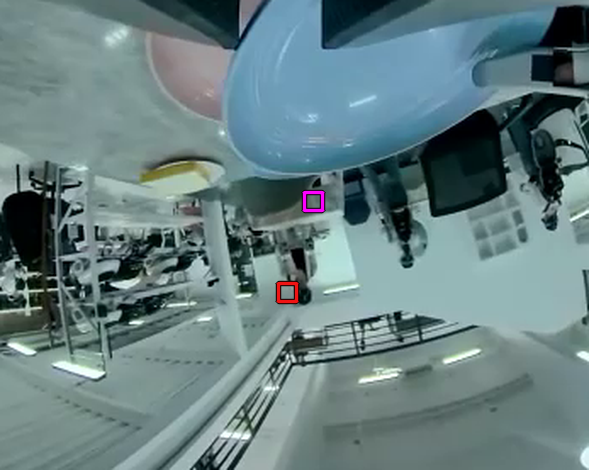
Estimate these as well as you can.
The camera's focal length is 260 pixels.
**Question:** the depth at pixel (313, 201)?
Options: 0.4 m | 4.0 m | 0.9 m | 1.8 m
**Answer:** 1.8 m

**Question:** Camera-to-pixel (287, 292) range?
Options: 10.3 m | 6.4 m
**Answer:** 6.4 m

